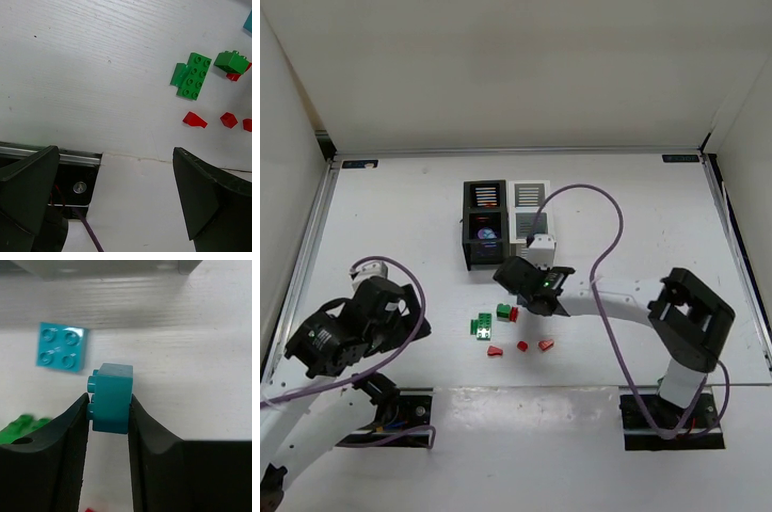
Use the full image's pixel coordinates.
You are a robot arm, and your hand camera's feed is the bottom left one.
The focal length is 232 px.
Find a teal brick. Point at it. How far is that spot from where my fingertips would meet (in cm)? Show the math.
Where the fingertips would meet: pixel (109, 399), depth ≈ 14.9 cm
Teal brick: pixel (113, 383), depth ≈ 13.2 cm
Ahead = object depth − fingertip depth = 13.2 − 14.9 = -1.7 cm
Right of the fingertips ≈ 0.3 cm
Down from the fingertips ≈ -1.1 cm
Distance = √(ahead² + right² + down²) = √((-1.7)² + 0.3² + (-1.1)²) = 2.0 cm
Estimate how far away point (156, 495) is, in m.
0.054
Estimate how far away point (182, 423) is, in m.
0.184
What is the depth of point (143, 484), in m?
0.058
